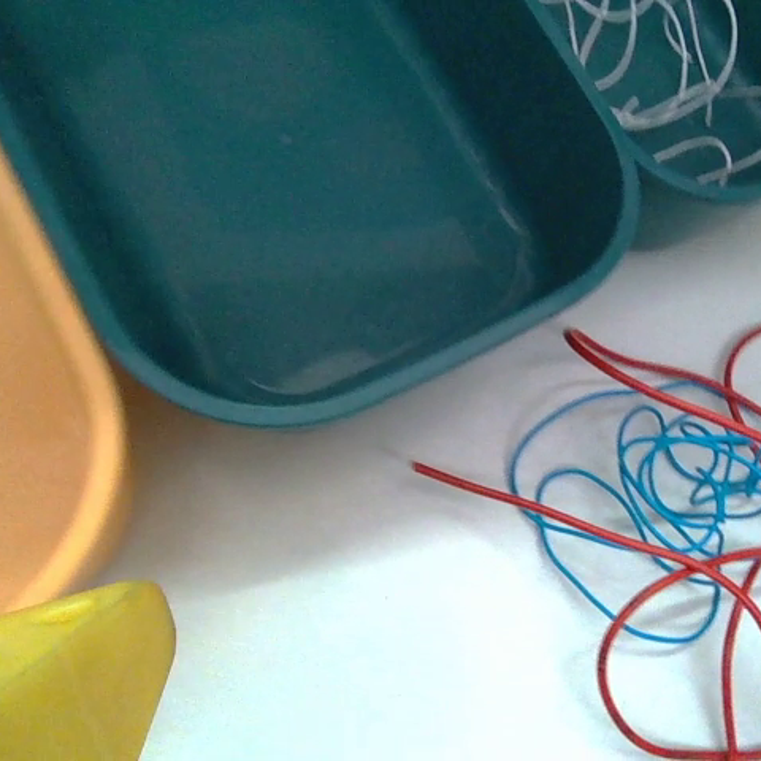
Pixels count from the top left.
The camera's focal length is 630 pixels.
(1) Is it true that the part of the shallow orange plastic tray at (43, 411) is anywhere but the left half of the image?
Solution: No.
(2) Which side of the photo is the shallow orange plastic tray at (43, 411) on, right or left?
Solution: Left.
